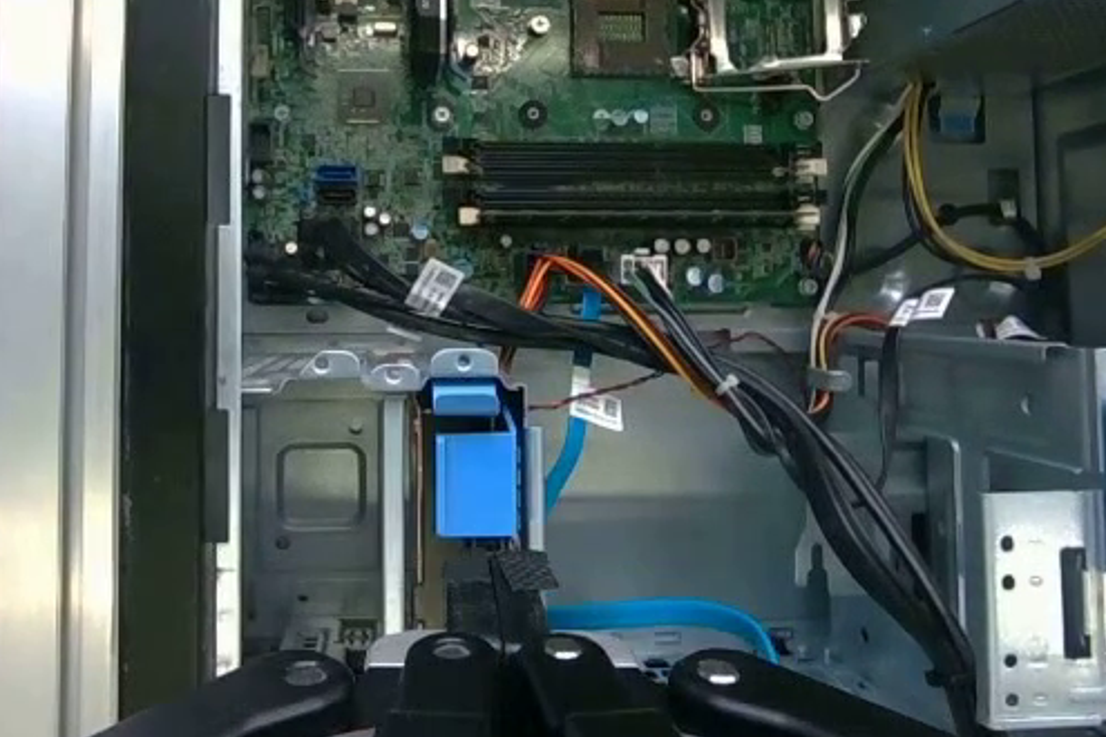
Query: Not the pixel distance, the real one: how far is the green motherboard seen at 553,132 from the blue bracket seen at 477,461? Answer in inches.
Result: Around 7.3 inches.
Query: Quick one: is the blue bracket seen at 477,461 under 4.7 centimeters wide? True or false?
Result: True.
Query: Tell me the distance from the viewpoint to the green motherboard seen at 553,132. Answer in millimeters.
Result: Around 375 millimeters.
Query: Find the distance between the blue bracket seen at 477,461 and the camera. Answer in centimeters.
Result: Around 22.6 centimeters.
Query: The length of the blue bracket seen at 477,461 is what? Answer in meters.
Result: Around 0.040 meters.
